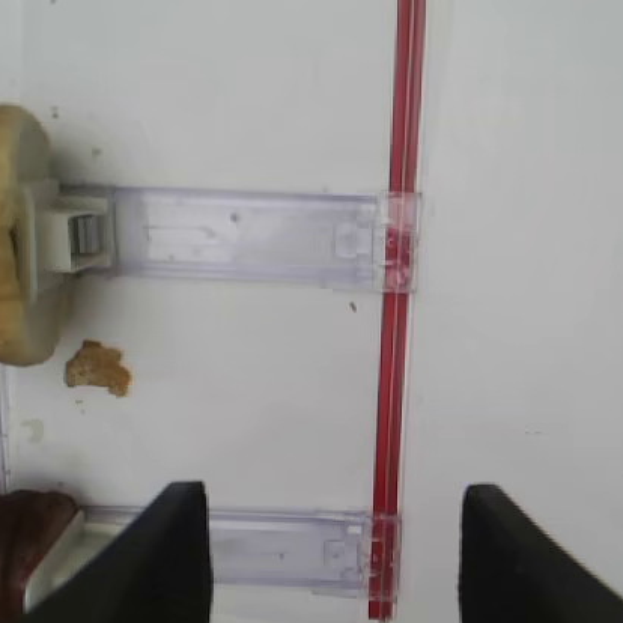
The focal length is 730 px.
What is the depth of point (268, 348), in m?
0.293
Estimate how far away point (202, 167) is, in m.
0.277
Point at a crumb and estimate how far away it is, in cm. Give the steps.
Location: (97, 364)
Edge pixels: (70, 361), (130, 373)
Apparent span = √((130 − 70)² + (373 − 361)²) = 61 px
True span ≈ 2.4 cm
Depth = focal length × true span / apparent span = 730 × 2.4 / 61 = 28.7 cm
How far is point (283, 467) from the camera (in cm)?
30.5
